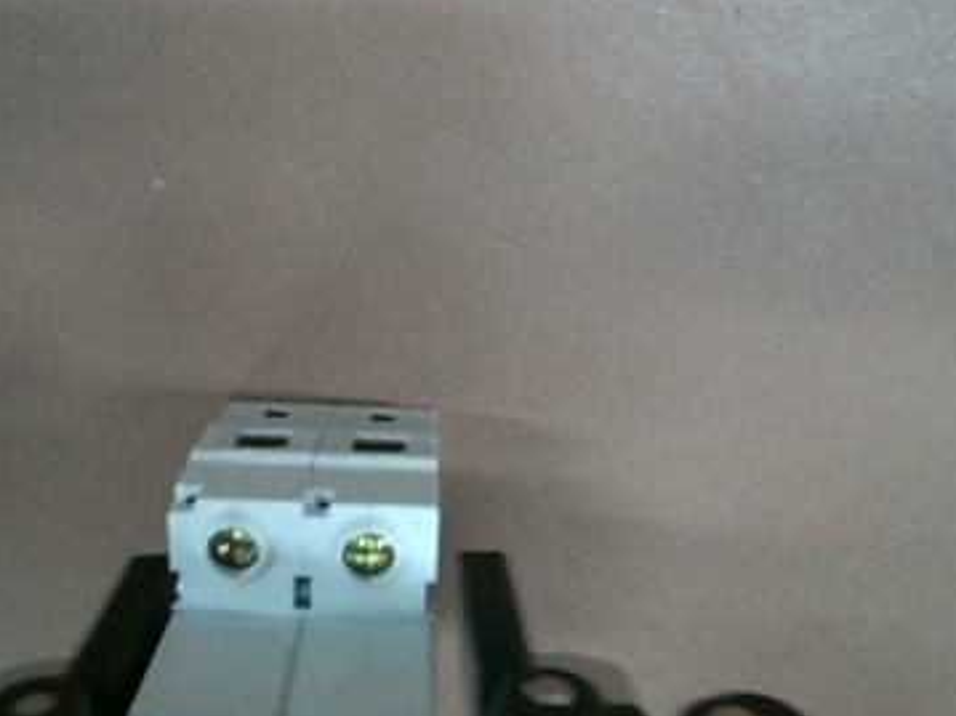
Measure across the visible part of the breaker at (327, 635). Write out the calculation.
Actual size ≈ 3.4 cm
Opposite edges: (165, 632), (431, 637)
Size in the image = √((431 − 165)² + (637 − 632)²) = 266 px
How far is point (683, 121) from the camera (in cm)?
16.2
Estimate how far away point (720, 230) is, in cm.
16.5
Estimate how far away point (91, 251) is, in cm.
17.1
